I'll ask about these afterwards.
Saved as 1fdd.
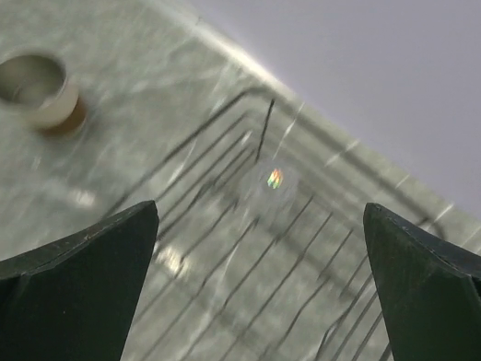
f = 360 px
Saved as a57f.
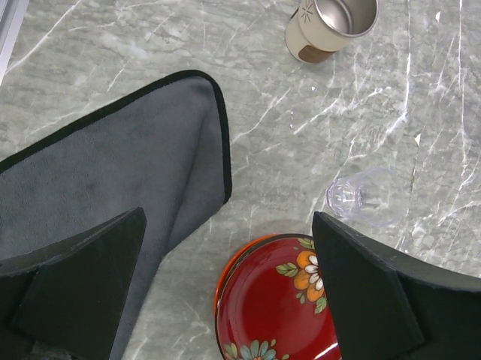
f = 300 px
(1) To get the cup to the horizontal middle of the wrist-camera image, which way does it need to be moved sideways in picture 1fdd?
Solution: Right
